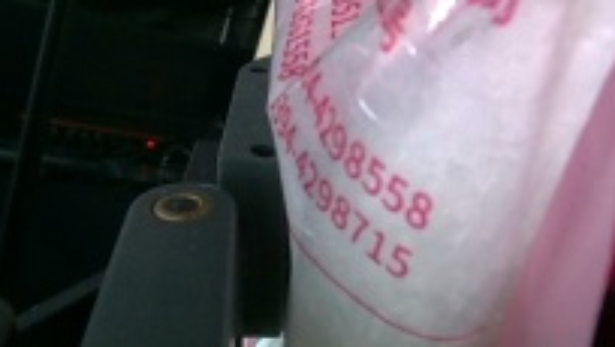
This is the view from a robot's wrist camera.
Find the distance between the surface at (254, 131) and the camera.
[A] 0.06m
[B] 0.10m
-> [B] 0.10m
Find the distance between the surface at (85, 92) and the camera.
[A] 1.16m
[B] 1.86m
-> [B] 1.86m
Find the distance between the surface at (140, 309) and the camera. [metres] Roughly is fine.
-> 0.06m
Find the distance between the surface at (363, 191) and the camera.
[A] 0.07m
[B] 0.04m
[C] 0.11m
-> [A] 0.07m
Find the distance between the surface at (275, 330) and the camera.
[A] 0.19m
[B] 0.09m
[C] 0.04m
-> [B] 0.09m
Find the distance between the surface at (185, 312) and the camera.
[A] 0.03m
[B] 0.01m
[C] 0.02m
[D] 0.06m
-> [D] 0.06m
Tell me the distance between the surface at (185, 312) and the surface at (363, 191).
[A] 0.02m
[B] 0.06m
[C] 0.04m
-> [A] 0.02m
Let me check the distance from the surface at (275, 330) to the surface at (254, 131).
[A] 0.07m
[B] 0.05m
[C] 0.03m
[D] 0.12m
-> [C] 0.03m
